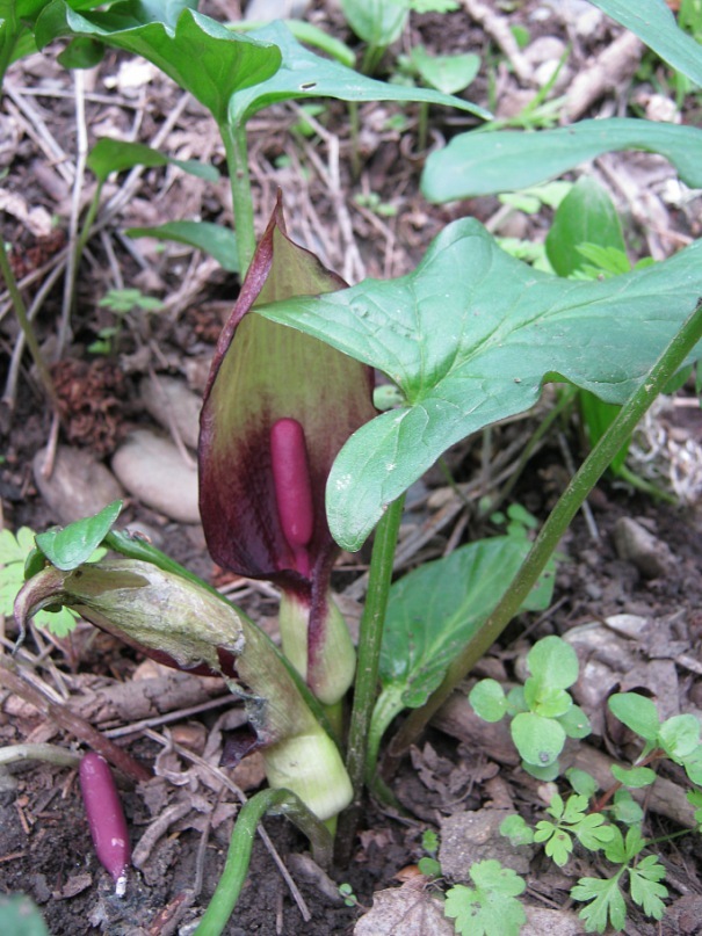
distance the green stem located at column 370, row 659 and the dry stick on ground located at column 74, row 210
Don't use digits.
Thirty centimetres
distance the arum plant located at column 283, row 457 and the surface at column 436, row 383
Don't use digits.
Seven centimetres
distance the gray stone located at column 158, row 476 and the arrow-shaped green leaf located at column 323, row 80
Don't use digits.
Twenty-two centimetres
